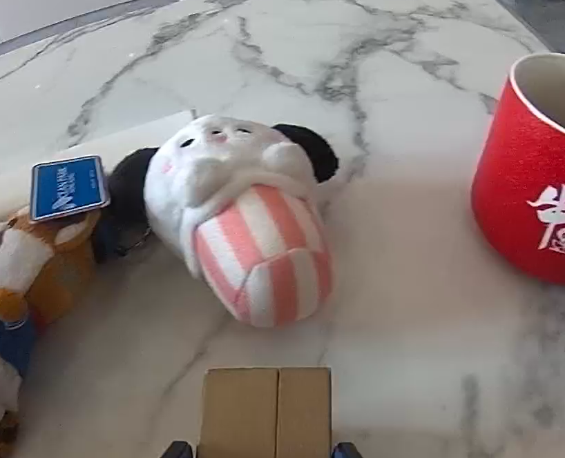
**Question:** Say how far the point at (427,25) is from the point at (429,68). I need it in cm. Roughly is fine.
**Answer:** 8 cm

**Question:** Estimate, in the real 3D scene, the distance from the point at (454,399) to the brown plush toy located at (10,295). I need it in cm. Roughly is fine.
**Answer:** 20 cm

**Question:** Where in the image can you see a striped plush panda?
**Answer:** (244,218)

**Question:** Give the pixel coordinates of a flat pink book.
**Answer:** Not in view

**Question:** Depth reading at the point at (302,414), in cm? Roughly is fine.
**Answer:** 14 cm

